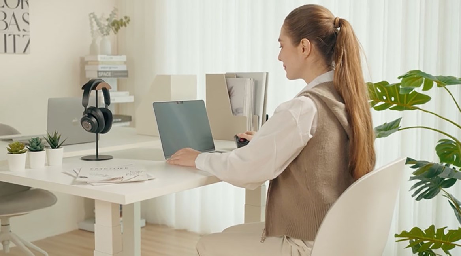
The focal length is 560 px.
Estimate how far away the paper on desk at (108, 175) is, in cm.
183.5
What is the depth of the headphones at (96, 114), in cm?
213.9
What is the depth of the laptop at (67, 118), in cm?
250.4
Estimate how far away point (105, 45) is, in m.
4.098
